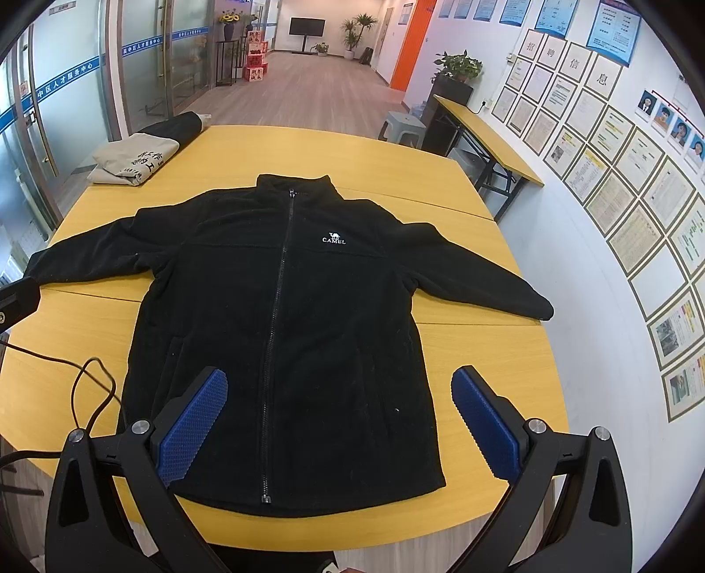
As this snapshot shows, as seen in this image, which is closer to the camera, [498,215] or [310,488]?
[310,488]

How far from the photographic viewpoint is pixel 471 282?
57.8cm

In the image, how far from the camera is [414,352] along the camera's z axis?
468mm

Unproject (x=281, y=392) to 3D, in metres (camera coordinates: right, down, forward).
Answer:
(-0.093, 0.154, 0.388)

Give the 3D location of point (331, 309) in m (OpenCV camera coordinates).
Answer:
(-0.019, 0.032, 0.482)

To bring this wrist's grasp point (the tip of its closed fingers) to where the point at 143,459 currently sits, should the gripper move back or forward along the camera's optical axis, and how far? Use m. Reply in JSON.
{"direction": "back", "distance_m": 0.078}

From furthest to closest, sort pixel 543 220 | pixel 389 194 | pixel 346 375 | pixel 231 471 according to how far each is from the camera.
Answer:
pixel 543 220 → pixel 389 194 → pixel 346 375 → pixel 231 471

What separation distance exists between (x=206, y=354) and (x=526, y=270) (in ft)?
5.853

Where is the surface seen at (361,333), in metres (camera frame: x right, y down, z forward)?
(0.033, 0.073, 0.470)

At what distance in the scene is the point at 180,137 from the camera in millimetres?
678

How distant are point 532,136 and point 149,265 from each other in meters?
2.130

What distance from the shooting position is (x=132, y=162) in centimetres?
56.3

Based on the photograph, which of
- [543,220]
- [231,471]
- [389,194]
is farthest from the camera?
[543,220]

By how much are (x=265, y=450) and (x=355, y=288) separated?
328 millimetres

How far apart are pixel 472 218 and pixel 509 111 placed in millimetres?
1576

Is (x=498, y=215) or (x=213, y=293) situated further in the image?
(x=498, y=215)

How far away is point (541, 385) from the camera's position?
1.559 feet

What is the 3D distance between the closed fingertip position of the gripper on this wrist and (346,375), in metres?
0.313

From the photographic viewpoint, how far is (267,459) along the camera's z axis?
324 mm

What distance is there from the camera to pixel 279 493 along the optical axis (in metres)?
0.298

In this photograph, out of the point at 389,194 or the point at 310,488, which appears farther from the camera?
the point at 389,194

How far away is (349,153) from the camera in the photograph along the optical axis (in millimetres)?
830

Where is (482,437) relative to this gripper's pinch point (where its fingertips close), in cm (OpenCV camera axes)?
(5.5, 2.2, -4.4)

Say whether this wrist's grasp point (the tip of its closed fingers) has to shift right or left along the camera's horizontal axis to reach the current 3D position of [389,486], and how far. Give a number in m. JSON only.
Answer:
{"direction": "right", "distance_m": 0.071}

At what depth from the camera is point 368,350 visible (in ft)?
1.495

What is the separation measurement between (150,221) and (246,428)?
1.605ft

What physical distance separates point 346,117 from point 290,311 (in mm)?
2838
